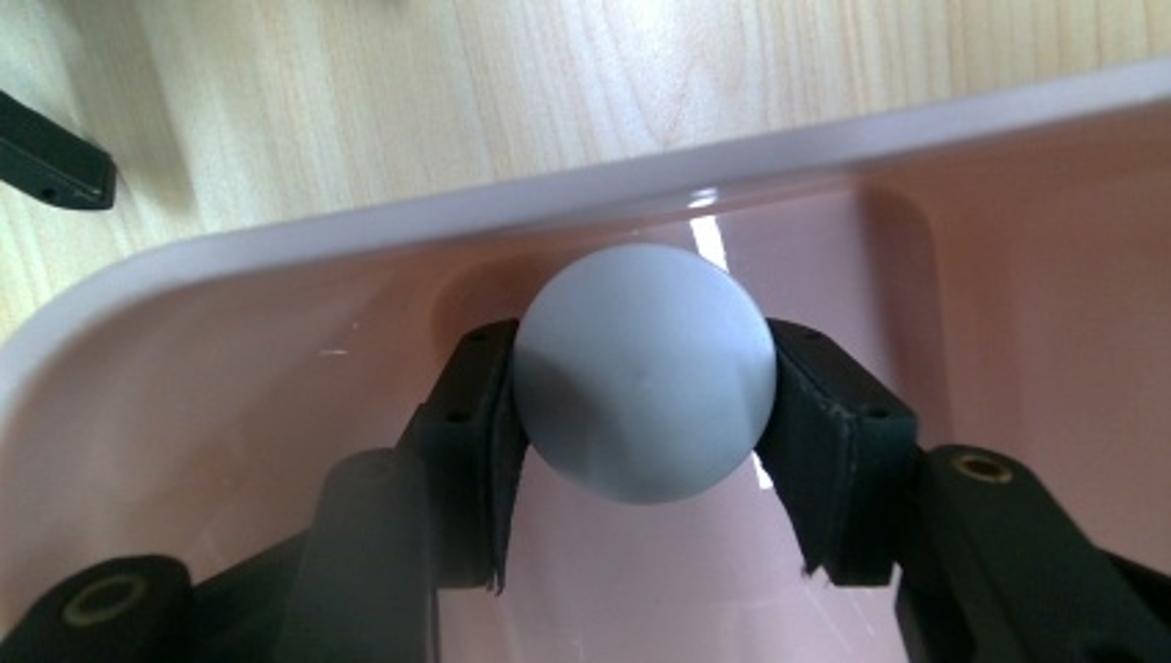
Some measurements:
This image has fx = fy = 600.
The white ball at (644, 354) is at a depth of eighty-eight millimetres.
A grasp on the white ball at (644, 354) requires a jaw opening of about thirty-nine millimetres.
